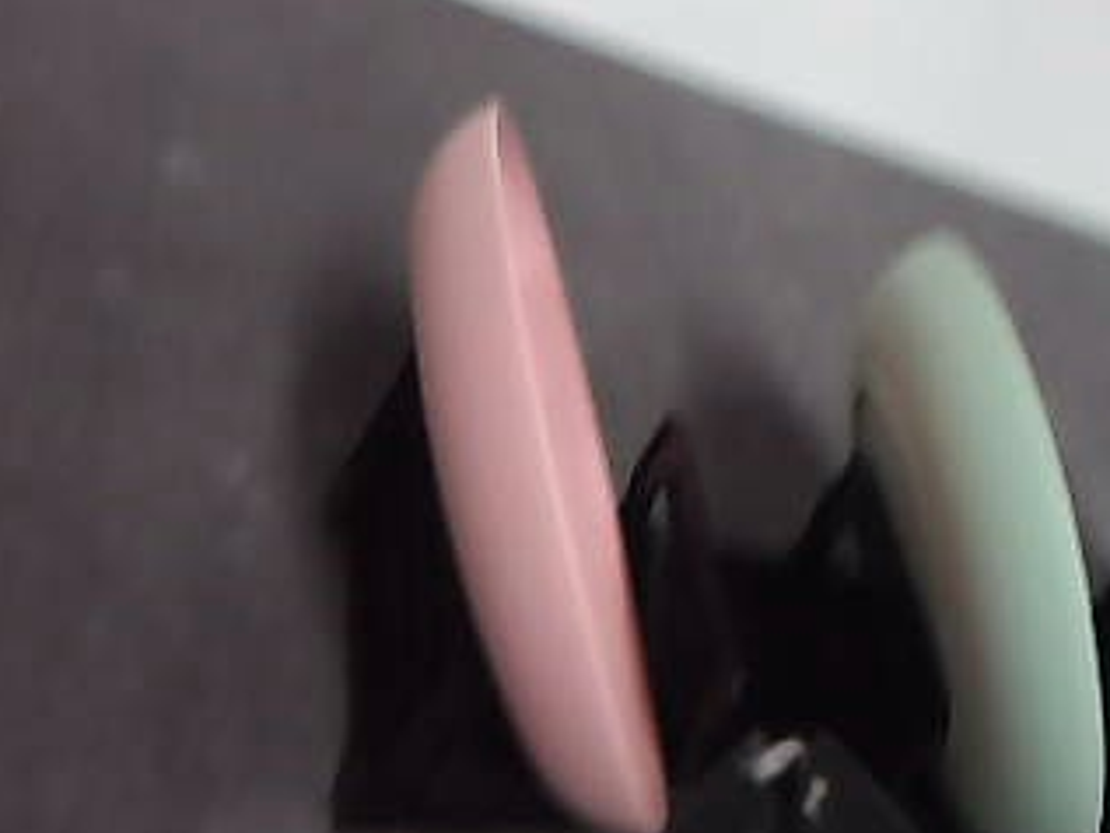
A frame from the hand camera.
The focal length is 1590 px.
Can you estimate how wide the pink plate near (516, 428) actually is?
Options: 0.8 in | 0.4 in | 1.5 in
1.5 in
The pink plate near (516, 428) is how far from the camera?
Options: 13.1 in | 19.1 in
13.1 in
